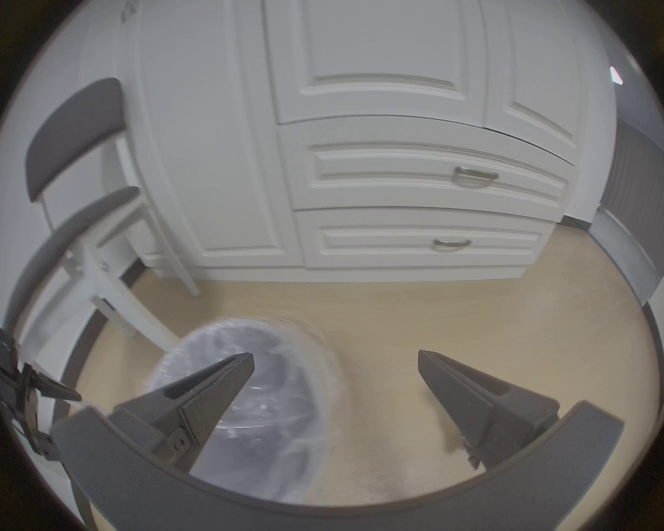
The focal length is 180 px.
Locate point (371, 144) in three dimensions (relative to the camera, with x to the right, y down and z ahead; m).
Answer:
(0.074, -0.224, 0.287)

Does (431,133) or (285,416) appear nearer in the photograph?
(285,416)

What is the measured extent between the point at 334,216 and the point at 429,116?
282 mm

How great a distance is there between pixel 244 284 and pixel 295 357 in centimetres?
51.4

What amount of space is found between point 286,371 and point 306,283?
1.376ft

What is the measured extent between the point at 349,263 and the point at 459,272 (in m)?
0.355

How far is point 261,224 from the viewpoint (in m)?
0.431

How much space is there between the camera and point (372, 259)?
1.576ft

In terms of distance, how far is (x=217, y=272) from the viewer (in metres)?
0.593

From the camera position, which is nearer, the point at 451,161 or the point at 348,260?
the point at 451,161

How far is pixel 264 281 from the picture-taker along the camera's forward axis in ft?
1.975

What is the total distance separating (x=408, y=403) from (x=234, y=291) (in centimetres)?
61.0

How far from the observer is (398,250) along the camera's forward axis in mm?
458

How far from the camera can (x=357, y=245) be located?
0.461 metres

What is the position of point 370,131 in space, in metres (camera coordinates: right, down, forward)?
(0.069, -0.240, 0.271)

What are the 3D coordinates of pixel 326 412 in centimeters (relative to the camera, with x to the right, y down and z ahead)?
(-0.5, 13.0, 13.2)

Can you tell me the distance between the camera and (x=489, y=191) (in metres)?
0.303

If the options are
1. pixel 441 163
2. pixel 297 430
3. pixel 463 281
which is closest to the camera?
pixel 297 430

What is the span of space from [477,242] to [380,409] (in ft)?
1.562

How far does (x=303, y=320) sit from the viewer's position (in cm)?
48.3

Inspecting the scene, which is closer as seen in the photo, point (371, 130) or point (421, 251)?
point (371, 130)

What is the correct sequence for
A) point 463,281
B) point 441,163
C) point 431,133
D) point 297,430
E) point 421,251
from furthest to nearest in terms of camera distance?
1. point 463,281
2. point 421,251
3. point 441,163
4. point 431,133
5. point 297,430

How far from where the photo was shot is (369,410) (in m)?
0.302
